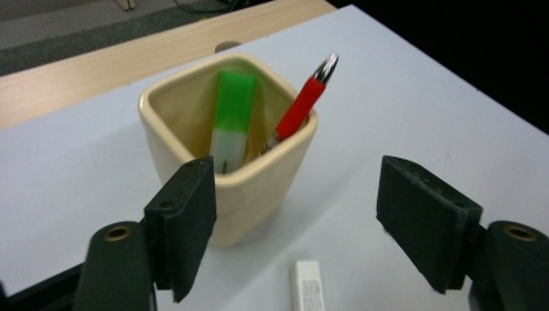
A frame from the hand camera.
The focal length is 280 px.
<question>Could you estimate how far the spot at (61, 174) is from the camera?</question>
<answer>Seen from the camera, the spot at (61, 174) lies at a depth of 237 mm.</answer>
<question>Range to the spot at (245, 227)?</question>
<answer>By my estimate, the spot at (245, 227) is 204 mm from the camera.</answer>
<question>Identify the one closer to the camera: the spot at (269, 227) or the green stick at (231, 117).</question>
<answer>Between the spot at (269, 227) and the green stick at (231, 117), the one closer to the camera is the green stick at (231, 117).</answer>
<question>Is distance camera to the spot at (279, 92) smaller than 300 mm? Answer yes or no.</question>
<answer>yes</answer>
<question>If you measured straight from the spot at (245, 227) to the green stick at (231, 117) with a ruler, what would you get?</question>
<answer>The distance separating the spot at (245, 227) and the green stick at (231, 117) is roughly 79 mm.</answer>
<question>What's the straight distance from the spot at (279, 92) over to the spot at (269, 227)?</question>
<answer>distance from the spot at (279, 92) to the spot at (269, 227) is roughly 119 mm</answer>
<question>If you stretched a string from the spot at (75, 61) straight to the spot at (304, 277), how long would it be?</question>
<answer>The estimated distance from the spot at (304, 277) to the spot at (75, 61) is 361 mm.</answer>
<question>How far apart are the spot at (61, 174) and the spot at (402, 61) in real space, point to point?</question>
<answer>The direct distance between the spot at (61, 174) and the spot at (402, 61) works out to 447 mm.</answer>
